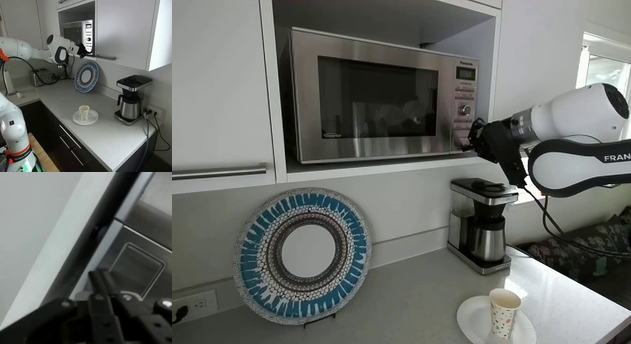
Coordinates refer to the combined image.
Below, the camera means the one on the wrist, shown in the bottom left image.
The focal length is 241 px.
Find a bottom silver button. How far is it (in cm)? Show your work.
Pixel: (135, 268)
Edges: (116, 259), (153, 283)
Size in pixels = √((153 − 116)² + (283 − 259)²) = 44 px
Physical size ≈ 3.1 cm
Depth = focal length × physical size ÷ size in pixels = 241 × 3.1 ÷ 44 = 17.0 cm
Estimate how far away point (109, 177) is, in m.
0.16
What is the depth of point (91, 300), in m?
0.12
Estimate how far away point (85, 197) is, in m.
0.17
